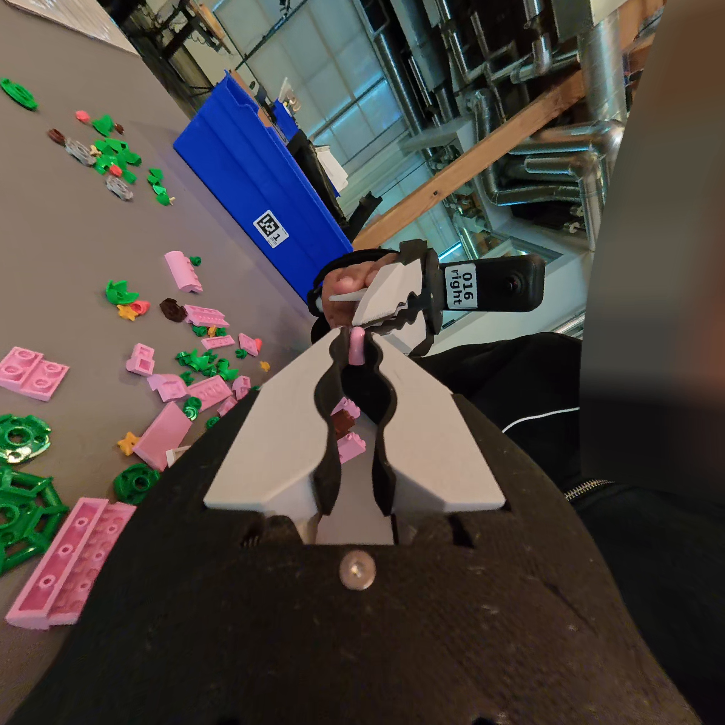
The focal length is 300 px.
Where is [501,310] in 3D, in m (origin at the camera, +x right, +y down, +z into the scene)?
(0.120, -0.045, 0.261)

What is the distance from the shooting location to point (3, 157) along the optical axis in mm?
154

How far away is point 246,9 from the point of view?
15.287ft

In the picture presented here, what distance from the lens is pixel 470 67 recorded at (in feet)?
11.694

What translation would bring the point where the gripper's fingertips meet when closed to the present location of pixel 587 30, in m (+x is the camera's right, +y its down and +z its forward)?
(1.369, -2.004, 1.696)

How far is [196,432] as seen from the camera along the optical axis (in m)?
0.164

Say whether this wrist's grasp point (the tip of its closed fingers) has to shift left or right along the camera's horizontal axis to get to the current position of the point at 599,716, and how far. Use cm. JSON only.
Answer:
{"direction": "right", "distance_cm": 2.9}

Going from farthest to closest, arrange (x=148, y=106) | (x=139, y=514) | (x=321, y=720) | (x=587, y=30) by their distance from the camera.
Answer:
(x=587, y=30), (x=148, y=106), (x=139, y=514), (x=321, y=720)

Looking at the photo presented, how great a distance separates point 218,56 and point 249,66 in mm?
977

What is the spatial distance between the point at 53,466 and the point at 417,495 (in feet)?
0.405

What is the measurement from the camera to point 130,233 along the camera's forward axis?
0.677 ft

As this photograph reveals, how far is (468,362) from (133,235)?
0.406 meters

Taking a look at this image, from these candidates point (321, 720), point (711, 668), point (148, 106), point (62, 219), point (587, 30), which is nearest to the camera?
point (321, 720)

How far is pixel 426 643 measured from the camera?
4.3cm

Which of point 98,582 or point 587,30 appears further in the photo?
point 587,30

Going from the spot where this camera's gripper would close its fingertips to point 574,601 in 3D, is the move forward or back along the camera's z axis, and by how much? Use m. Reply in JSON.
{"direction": "back", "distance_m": 0.103}

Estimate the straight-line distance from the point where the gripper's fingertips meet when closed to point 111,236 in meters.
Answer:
0.173

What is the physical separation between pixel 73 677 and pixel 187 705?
1.9cm

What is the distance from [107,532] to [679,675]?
1.099ft

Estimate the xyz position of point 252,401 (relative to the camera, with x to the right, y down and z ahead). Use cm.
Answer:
(-3.3, 1.2, 9.1)

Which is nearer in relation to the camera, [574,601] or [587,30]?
[574,601]

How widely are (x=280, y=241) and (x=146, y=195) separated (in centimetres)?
19.0

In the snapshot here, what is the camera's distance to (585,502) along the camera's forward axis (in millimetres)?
271

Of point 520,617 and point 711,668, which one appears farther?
point 711,668

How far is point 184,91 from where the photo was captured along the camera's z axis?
10.828ft

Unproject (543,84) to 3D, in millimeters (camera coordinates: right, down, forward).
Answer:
(1733, -2672, 2918)

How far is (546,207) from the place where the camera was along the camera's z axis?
3.623m
